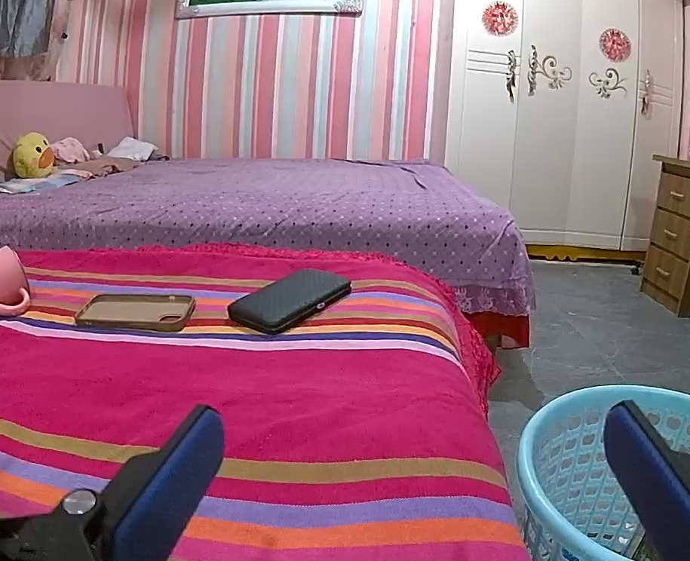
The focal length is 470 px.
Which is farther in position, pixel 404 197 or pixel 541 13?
pixel 541 13

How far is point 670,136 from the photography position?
7.648 ft

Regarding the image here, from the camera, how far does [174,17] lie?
9.227ft

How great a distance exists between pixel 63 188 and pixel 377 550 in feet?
6.390

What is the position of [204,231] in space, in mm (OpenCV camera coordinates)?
(-391, -131, 1246)

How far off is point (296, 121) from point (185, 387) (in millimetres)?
2918

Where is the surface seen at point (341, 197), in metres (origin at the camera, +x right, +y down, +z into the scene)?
(-0.011, -0.248, 1.376)

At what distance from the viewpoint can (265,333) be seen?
1.616 ft

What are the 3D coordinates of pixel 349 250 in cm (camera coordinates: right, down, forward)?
(1.2, -7.9, 124.4)

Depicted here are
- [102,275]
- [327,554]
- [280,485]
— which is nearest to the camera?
[327,554]

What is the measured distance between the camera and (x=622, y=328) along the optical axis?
5.521 ft

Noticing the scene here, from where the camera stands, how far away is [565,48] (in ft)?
7.346

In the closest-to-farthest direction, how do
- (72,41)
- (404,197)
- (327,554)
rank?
(327,554) < (404,197) < (72,41)

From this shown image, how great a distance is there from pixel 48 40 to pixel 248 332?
8.012ft

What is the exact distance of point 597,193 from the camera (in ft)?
8.160

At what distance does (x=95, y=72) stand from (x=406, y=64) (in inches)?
85.36

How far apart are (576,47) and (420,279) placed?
7.938ft

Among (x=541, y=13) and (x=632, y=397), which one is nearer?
(x=632, y=397)

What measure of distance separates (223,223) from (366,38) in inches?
87.55

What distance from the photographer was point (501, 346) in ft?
4.352

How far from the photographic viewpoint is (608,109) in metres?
2.327

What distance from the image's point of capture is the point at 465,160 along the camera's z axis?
2.483 m

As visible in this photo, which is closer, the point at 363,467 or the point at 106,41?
the point at 363,467
